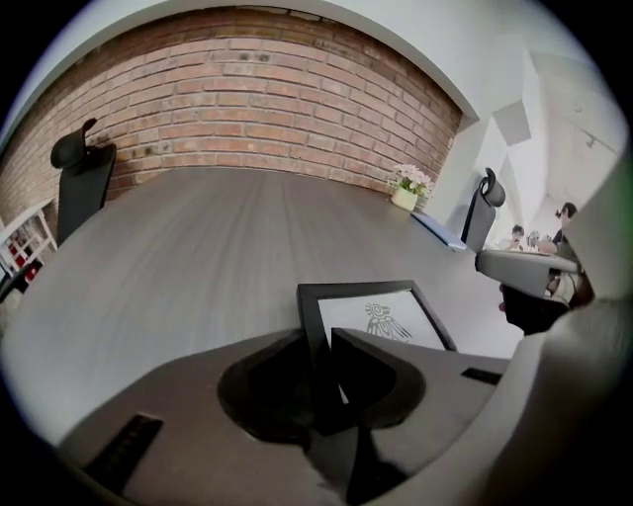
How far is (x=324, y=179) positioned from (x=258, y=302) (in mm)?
637

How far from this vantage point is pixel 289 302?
5.12 inches

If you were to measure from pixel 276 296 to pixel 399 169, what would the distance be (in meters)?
0.66

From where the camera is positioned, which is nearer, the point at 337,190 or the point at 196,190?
the point at 196,190

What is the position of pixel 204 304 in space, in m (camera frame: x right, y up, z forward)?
(-0.096, -0.044, 0.105)

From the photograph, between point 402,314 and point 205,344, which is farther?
point 402,314

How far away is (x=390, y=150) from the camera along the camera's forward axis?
0.61m

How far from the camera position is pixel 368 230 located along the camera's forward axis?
295mm

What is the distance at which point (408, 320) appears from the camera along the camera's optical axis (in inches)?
5.11

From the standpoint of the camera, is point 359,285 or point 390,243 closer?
point 359,285

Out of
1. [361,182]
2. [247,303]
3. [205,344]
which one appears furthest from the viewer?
[361,182]

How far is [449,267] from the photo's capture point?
0.27 m

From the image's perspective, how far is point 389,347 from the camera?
0.215 feet

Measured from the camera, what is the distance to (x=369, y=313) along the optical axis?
0.13m

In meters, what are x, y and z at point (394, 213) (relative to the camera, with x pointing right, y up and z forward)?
(0.257, 0.133, 0.464)

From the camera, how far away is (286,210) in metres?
0.28

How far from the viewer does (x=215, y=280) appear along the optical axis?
0.415ft

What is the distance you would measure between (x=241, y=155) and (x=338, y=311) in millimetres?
655

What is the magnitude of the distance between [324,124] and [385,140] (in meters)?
0.30

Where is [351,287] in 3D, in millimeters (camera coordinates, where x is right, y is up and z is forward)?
(32, -32, 137)

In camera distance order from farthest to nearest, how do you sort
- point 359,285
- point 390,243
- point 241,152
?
point 241,152 > point 390,243 > point 359,285

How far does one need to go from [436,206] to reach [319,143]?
0.81 meters

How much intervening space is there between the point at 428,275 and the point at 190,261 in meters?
0.34
